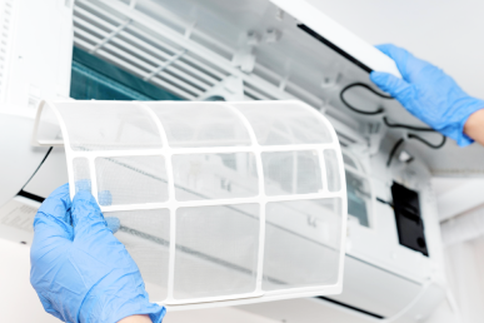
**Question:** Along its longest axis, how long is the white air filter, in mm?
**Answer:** approximately 348 mm

